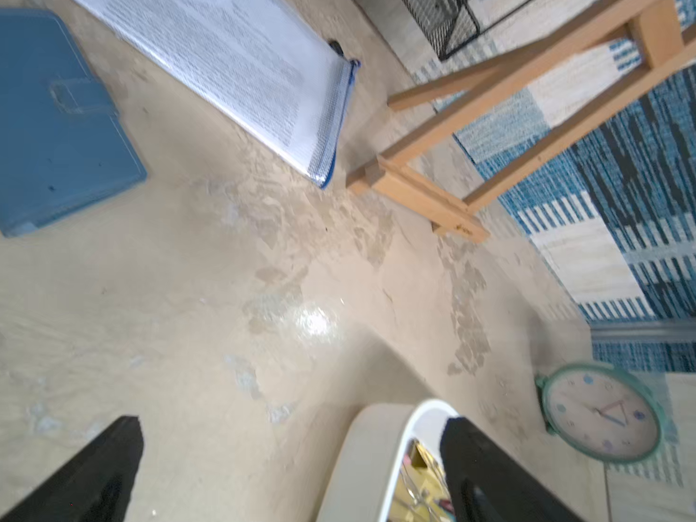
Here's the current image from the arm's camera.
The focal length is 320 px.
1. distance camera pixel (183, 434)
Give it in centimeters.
About 17.6 centimeters
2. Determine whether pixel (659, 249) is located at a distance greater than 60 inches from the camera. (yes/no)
No
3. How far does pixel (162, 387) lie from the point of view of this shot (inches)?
About 6.8 inches
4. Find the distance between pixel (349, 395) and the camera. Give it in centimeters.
About 27.3 centimeters
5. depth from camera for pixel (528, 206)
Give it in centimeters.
About 65.1 centimeters
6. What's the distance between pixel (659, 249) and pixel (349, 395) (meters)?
About 0.689 meters
